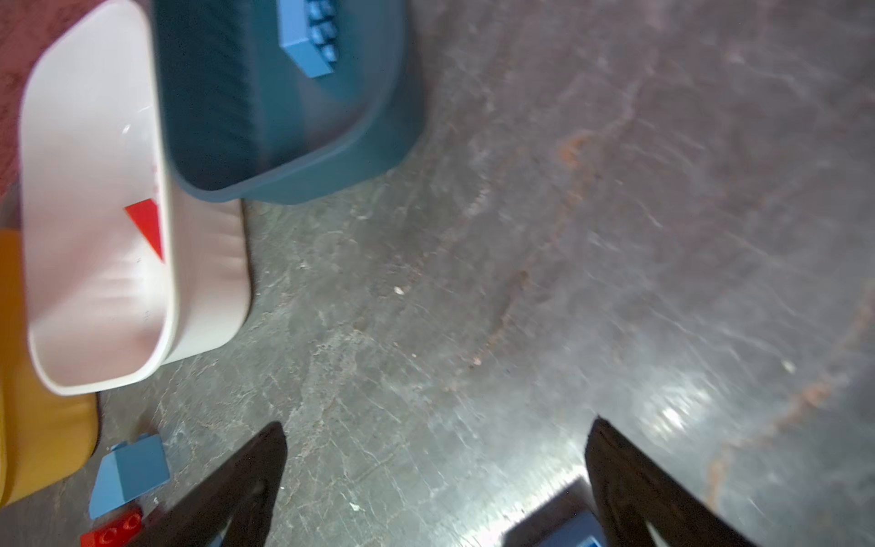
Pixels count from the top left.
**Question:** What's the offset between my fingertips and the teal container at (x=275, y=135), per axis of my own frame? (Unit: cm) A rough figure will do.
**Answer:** 12 cm to the left, 6 cm up and 19 cm forward in the gripper frame.

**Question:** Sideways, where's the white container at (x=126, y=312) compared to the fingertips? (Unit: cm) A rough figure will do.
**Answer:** Around 27 cm to the left.

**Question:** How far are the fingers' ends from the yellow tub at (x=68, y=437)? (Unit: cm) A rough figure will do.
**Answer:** 39 cm from the fingertips.

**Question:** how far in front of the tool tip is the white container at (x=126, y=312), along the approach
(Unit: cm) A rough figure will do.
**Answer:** About 17 cm along the axis.

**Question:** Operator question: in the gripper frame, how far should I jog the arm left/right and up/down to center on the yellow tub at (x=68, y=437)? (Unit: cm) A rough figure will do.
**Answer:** The sideways and vertical offset from the gripper's axis to the yellow tub at (x=68, y=437) is 33 cm to the left and 17 cm down.

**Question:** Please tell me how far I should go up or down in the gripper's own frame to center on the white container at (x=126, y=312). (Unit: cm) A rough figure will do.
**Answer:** The gripper's vertical error to the white container at (x=126, y=312), expressed in its own frame, is 7 cm down.

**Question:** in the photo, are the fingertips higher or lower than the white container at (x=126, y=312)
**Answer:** In the photo, the fingertips appear lower than the white container at (x=126, y=312).

